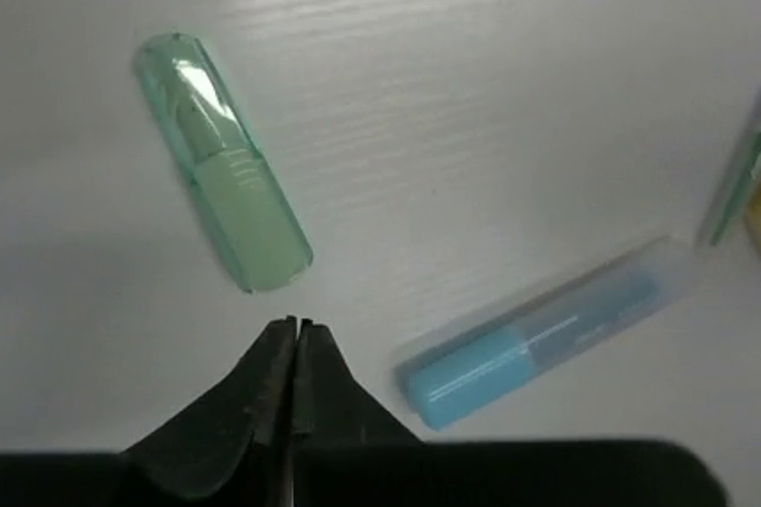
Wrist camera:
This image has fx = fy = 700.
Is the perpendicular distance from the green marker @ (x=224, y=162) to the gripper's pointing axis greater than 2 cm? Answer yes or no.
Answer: yes
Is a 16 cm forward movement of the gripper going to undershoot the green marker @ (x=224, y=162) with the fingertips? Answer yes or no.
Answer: no
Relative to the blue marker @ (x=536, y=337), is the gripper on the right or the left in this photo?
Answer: left
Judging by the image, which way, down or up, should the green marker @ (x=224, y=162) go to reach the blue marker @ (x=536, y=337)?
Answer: down
